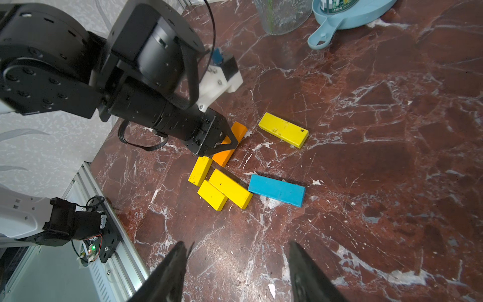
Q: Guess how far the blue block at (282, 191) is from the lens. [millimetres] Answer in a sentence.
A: The distance from the camera to the blue block at (282, 191) is 271 mm.
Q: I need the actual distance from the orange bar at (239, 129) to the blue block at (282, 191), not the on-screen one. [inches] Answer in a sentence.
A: The segment joining the orange bar at (239, 129) and the blue block at (282, 191) has a length of 5.7 in.
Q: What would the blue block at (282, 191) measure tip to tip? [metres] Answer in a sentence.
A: The physical length of the blue block at (282, 191) comes to roughly 0.089 m.
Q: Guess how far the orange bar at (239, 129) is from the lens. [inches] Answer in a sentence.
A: Relative to the camera, the orange bar at (239, 129) sits at a depth of 13.7 in.
